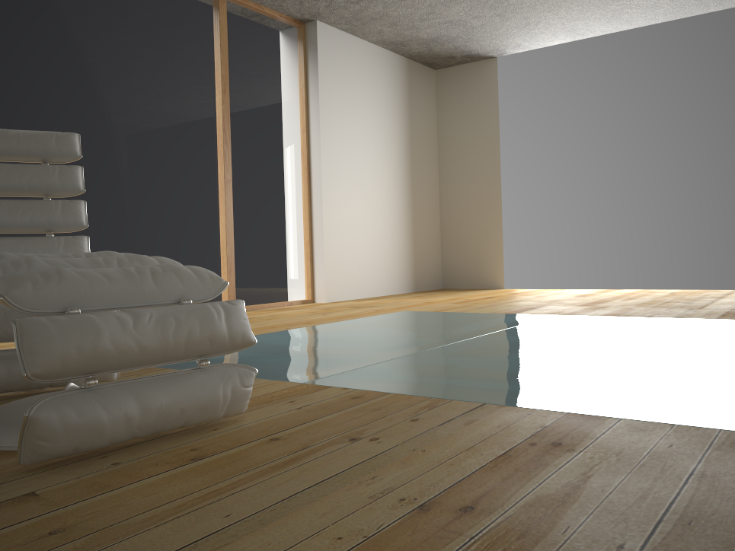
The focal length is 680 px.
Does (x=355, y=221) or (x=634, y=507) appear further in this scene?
(x=355, y=221)

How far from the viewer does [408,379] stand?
7.14ft

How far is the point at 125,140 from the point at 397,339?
93.8 inches

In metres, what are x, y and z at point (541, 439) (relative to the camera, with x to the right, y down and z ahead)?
(0.37, 0.35, 1.45)

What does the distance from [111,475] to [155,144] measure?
11.9 feet

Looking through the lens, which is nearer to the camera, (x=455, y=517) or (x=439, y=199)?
(x=455, y=517)

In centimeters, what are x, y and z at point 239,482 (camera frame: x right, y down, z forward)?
(-23, 37, 123)

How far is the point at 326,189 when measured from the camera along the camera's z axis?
19.2ft

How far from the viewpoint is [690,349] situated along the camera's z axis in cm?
262

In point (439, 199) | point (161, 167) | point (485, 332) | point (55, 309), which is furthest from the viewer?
point (439, 199)

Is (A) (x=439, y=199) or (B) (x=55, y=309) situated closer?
(B) (x=55, y=309)

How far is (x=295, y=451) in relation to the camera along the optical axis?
1411 millimetres

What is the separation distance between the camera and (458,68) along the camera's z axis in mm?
7326

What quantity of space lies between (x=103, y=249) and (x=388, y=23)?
3.24m

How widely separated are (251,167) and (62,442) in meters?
4.17

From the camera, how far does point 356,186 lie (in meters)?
6.22

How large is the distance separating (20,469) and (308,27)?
203 inches

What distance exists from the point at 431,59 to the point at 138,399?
6.29m

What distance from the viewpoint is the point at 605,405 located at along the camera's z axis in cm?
174

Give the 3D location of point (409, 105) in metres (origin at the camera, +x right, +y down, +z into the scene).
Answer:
(0.44, -1.78, 7.02)

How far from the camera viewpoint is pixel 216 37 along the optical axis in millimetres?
5015

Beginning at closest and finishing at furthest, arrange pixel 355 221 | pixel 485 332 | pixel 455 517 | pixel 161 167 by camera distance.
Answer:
1. pixel 455 517
2. pixel 485 332
3. pixel 161 167
4. pixel 355 221

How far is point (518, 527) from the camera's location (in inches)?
39.3
